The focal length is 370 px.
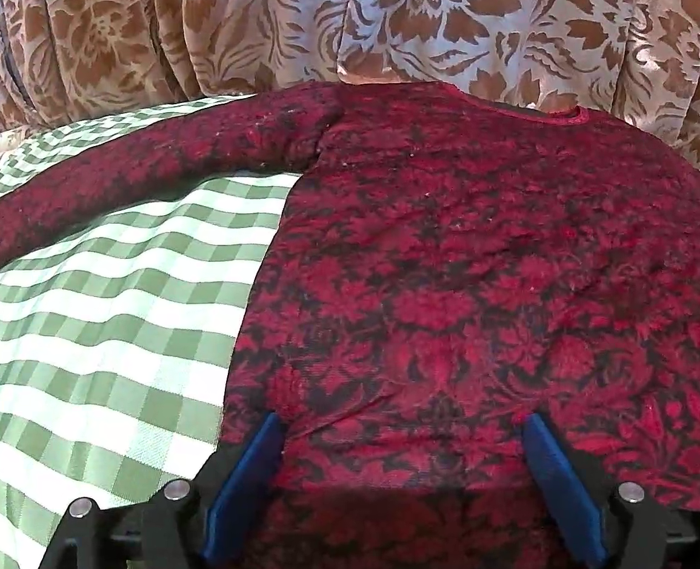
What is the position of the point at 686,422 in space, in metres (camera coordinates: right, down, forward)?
(0.117, 0.046, 0.084)

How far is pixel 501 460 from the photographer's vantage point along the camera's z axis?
0.288 ft

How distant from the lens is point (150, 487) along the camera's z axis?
0.296 feet

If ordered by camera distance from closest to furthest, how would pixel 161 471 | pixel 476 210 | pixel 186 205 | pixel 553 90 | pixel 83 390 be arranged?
1. pixel 161 471
2. pixel 83 390
3. pixel 476 210
4. pixel 186 205
5. pixel 553 90

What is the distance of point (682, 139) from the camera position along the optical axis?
0.344m

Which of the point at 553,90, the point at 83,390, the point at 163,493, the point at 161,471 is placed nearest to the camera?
the point at 163,493

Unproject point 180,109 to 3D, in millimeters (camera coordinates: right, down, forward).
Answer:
(-201, -204, 367)

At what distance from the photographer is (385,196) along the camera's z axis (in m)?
0.185

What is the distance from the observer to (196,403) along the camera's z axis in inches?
4.58

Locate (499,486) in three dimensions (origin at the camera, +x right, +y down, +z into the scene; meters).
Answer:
(0.039, 0.053, 0.082)

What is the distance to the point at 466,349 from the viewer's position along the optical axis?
114mm

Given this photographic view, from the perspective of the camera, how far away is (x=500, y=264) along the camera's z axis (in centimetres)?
14.7

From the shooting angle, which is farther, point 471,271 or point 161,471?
point 471,271

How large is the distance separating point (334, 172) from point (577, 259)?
0.448 ft

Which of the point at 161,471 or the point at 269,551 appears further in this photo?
the point at 161,471

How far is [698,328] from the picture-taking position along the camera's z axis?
12.0 cm

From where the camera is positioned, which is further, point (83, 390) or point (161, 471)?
point (83, 390)

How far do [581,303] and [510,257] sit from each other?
37 millimetres

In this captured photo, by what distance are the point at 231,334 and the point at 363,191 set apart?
0.098 meters

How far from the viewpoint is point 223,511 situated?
66 mm

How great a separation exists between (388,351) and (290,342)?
0.106 ft

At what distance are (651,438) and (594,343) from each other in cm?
4.2

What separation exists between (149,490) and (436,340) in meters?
0.104
